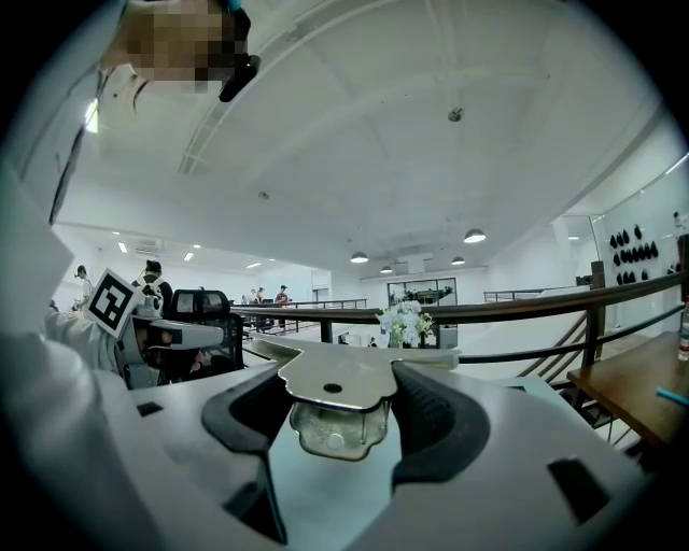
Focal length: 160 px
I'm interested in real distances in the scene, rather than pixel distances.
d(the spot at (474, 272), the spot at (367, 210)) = 4.53 metres
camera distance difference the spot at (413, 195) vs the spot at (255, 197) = 0.64 metres
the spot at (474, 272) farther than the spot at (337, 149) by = 2.68 metres
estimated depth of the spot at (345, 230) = 4.55 metres
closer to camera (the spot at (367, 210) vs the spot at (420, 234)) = the spot at (367, 210)
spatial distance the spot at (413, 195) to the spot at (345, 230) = 2.08 metres
